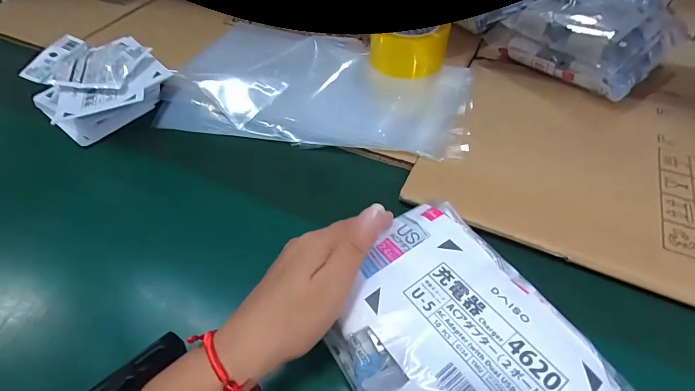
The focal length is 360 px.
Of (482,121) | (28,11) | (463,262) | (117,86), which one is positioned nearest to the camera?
(463,262)

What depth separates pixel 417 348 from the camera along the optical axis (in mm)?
237

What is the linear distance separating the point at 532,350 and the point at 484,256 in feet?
0.236

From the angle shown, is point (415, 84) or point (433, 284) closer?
point (433, 284)

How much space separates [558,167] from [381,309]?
13.24 inches

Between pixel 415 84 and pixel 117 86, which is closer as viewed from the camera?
pixel 117 86

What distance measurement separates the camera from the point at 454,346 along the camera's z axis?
0.233 m

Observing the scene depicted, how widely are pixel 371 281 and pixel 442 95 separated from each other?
309mm

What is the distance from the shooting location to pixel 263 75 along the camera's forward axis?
0.494m

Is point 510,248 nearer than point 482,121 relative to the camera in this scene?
Yes

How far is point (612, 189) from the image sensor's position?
0.409 m

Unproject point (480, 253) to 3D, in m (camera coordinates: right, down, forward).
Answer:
(0.102, 0.044, 0.279)

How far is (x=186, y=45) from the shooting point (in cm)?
77.3

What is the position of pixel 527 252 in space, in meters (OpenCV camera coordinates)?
(0.179, 0.057, 0.359)

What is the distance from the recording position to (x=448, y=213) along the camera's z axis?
1.010 ft

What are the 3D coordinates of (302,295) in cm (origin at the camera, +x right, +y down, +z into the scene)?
(-2.6, 5.7, 20.6)

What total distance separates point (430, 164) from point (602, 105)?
8.86 inches

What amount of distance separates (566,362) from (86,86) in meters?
0.567

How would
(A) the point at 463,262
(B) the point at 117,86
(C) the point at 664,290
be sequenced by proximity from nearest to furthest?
(A) the point at 463,262 < (C) the point at 664,290 < (B) the point at 117,86

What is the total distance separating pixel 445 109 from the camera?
460mm

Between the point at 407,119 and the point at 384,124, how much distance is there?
3.0 cm

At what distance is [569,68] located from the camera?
492mm

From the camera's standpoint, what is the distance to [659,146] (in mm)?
420
